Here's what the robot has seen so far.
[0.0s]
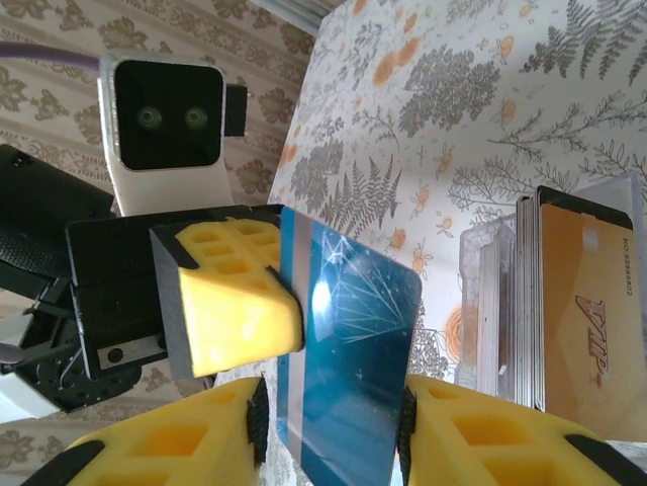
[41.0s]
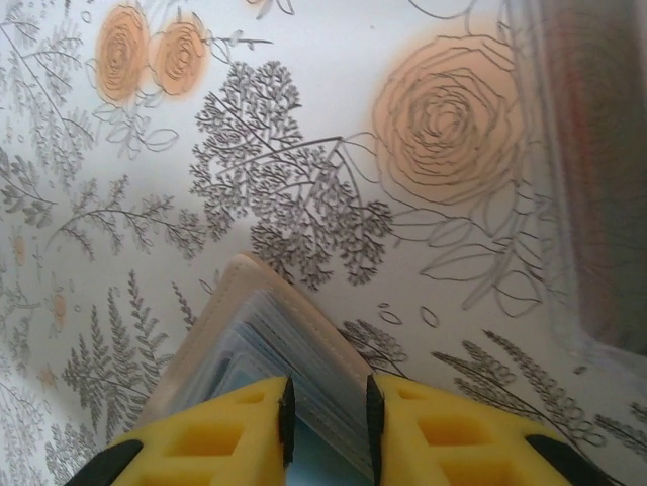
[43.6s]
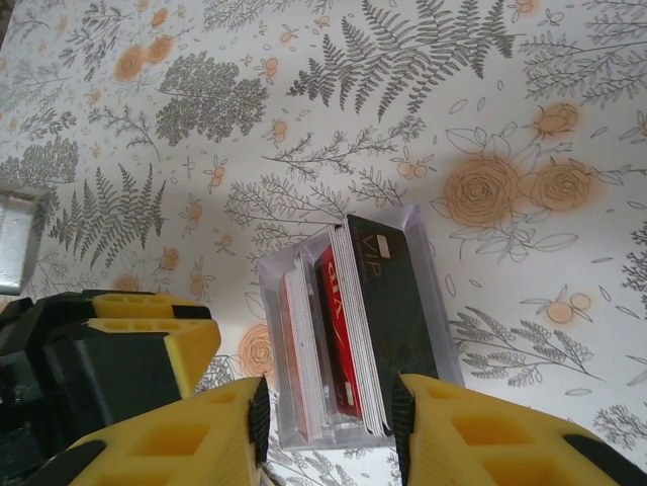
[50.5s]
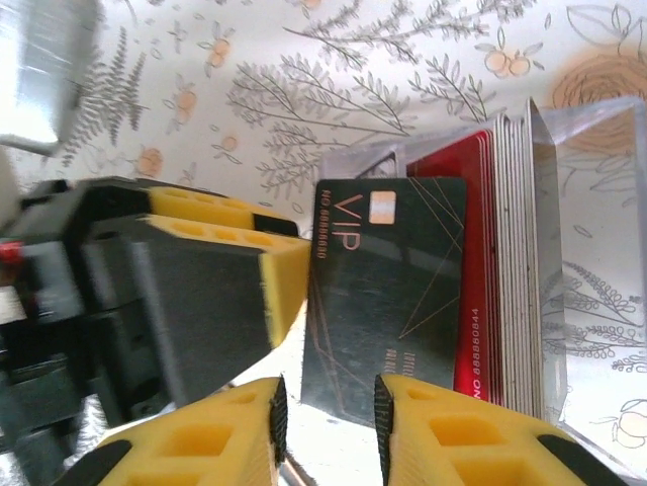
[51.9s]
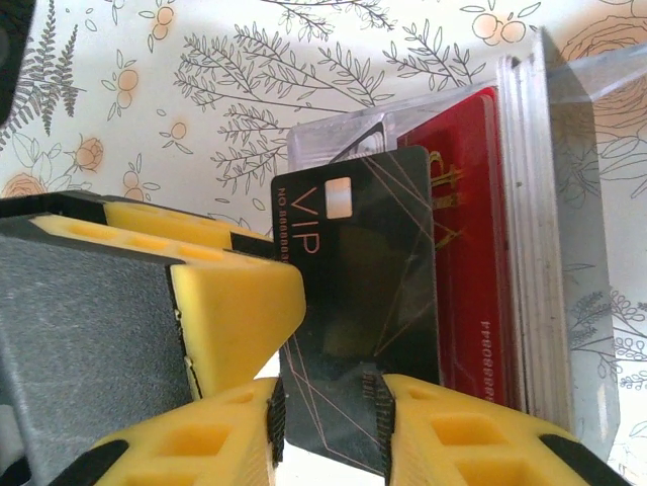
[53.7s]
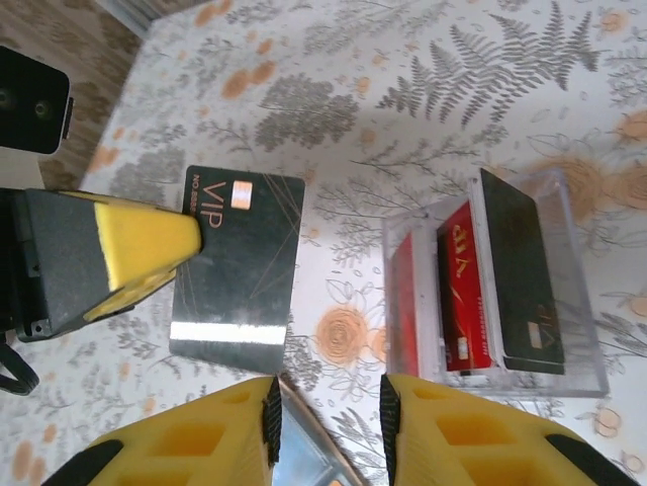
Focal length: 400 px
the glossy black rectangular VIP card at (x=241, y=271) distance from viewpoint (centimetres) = 16.7
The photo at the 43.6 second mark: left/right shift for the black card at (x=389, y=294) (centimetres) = 2.8 to the right
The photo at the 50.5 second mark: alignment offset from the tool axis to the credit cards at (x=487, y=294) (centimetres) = 4.5 to the right and 1.1 up
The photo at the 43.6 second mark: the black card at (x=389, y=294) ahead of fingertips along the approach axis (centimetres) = 8.1
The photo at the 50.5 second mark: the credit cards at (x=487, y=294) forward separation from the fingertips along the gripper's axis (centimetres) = 2.5
